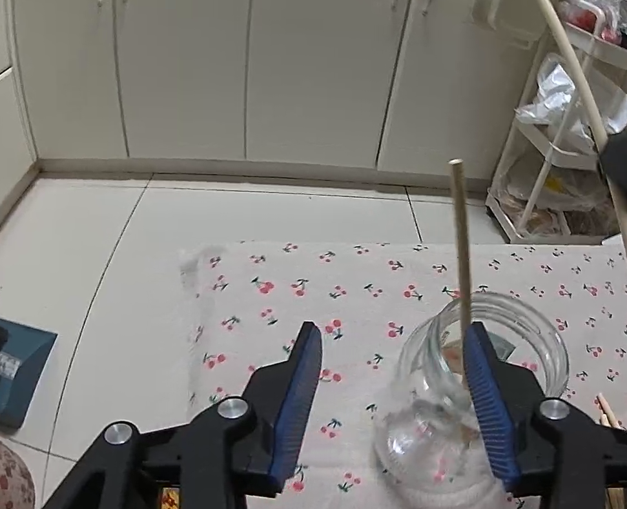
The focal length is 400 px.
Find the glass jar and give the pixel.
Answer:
(425,448)

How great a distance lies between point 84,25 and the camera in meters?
0.787

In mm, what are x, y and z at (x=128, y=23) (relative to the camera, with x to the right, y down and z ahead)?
(-496, -557, 801)

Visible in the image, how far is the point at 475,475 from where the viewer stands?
0.697 feet

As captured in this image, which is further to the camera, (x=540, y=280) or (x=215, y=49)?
(x=215, y=49)

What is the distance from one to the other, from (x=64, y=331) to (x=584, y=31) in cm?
128.0

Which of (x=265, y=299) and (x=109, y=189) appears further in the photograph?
(x=109, y=189)

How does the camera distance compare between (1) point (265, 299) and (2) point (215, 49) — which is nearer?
(1) point (265, 299)

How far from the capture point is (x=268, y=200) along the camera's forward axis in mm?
1091

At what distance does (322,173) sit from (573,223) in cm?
73.2

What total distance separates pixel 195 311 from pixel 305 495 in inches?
6.61

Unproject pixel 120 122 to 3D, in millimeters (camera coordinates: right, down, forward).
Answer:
(-568, -360, 1001)

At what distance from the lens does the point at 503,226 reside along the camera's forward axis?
3.302ft

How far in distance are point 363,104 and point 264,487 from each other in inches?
39.69

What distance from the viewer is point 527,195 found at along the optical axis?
0.924 meters

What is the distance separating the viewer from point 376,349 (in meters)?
0.284

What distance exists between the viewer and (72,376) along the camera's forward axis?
0.673 metres

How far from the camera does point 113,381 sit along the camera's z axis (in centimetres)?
68.2
